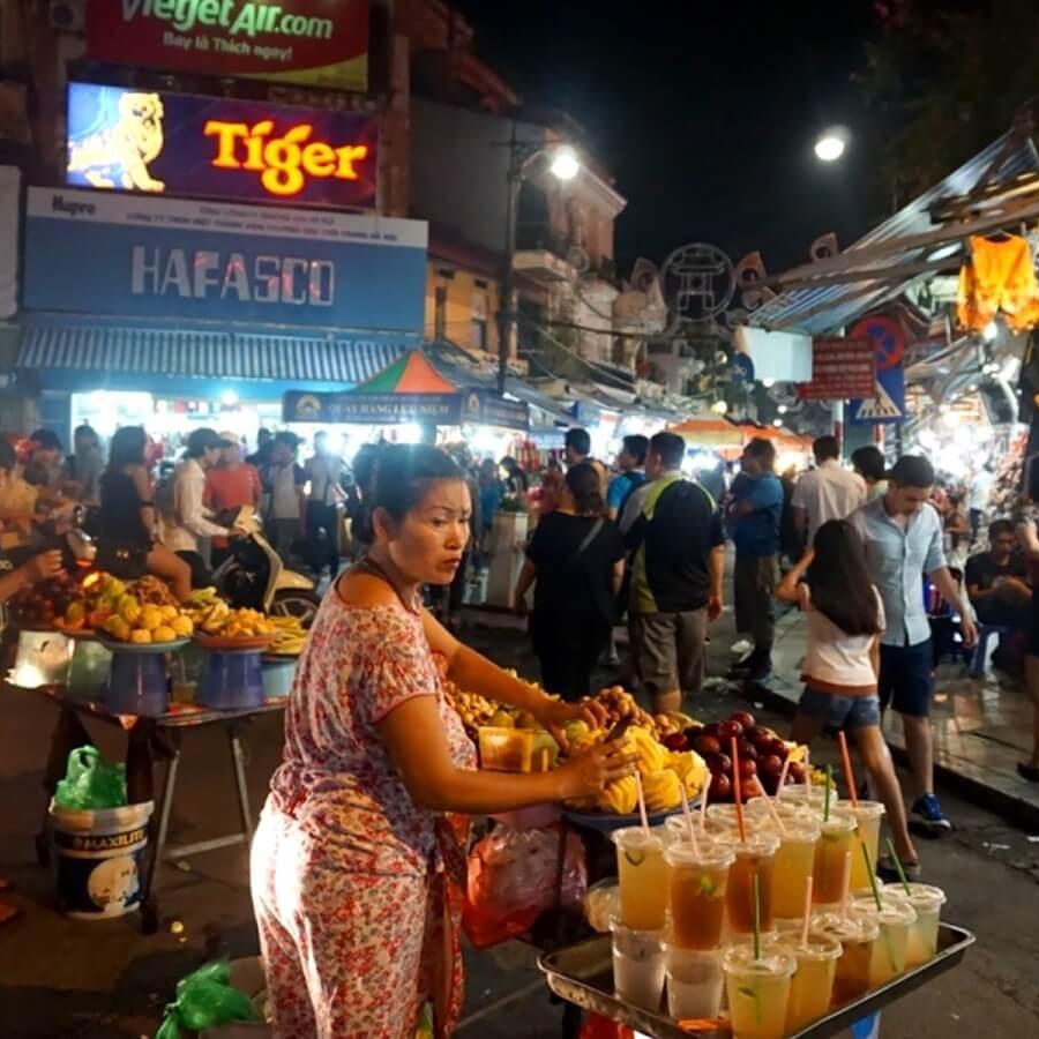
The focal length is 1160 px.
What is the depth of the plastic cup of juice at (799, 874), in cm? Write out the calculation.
Opposite edges: (800, 817), (787, 920)
Physical size ≈ 22.3 cm
Size in the image = √((800 - 787)² + (920 - 817)²) = 104 px
Depth = focal length × physical size / size in the image = 1160 × 22.3 / 104 = 248.7 cm
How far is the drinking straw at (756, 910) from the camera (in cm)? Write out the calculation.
Opposite edges: (756, 873), (756, 959)
Physical size ≈ 17.4 cm
Size in the image = 959 - 873 = 86 px
Depth = focal length × physical size / size in the image = 1160 × 17.4 / 86 = 234.7 cm
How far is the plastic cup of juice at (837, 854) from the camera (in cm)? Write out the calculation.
Opposite edges: (839, 814), (828, 905)
Physical size ≈ 20.7 cm
Size in the image = √((839 - 828)² + (905 - 814)²) = 92 px
Depth = focal length × physical size / size in the image = 1160 × 20.7 / 92 = 261.0 cm
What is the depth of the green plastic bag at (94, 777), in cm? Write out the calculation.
Opposite edges: (51, 796), (127, 796)
Physical size ≈ 32.5 cm
Size in the image = 127 - 51 = 76 px
Depth = focal length × physical size / size in the image = 1160 × 32.5 / 76 = 496.1 cm
